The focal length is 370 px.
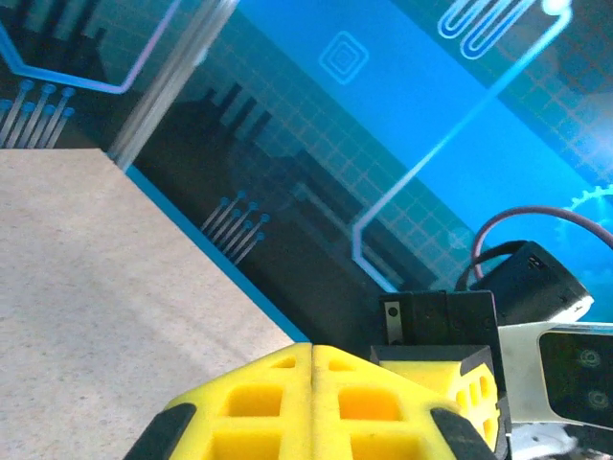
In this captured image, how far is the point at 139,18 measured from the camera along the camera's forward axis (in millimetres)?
628

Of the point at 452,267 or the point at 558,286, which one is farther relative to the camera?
the point at 452,267

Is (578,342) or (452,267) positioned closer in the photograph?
(578,342)

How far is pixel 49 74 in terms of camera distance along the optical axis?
1.896 ft

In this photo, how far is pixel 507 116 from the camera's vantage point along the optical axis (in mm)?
644

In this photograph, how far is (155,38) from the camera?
0.689m

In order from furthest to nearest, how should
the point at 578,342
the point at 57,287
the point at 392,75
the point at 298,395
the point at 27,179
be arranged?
the point at 392,75, the point at 27,179, the point at 57,287, the point at 578,342, the point at 298,395

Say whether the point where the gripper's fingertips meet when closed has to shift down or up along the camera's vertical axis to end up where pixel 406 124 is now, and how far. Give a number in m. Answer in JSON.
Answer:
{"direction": "up", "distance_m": 0.230}

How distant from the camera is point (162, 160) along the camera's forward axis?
0.846m

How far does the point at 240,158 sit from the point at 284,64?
0.684ft

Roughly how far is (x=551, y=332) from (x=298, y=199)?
62.3 centimetres

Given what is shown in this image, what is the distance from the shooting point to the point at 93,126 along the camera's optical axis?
0.737 metres

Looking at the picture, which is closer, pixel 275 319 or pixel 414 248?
pixel 414 248

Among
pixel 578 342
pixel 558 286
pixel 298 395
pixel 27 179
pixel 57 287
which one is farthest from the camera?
pixel 27 179

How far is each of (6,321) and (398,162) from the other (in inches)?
25.07

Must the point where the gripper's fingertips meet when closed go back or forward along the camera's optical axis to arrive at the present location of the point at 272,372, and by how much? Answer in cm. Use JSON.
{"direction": "back", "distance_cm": 1.8}

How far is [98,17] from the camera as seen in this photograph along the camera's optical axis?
0.570 m

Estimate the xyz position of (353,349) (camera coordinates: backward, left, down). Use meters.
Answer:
(-0.816, -0.104, 0.262)

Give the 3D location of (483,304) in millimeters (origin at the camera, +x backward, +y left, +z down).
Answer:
(-197, -94, 40)

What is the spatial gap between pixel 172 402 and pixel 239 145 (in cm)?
76.2

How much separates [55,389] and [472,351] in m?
0.439

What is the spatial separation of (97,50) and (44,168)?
8.69 inches

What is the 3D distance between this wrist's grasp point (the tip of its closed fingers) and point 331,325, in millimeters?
747

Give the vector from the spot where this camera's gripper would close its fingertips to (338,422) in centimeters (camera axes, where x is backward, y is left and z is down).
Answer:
(3.4, -0.4, -0.3)

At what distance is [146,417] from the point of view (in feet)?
1.472

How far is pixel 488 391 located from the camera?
6.73 inches

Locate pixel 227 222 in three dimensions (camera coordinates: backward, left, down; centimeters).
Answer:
(-83.4, 17.6, -1.5)
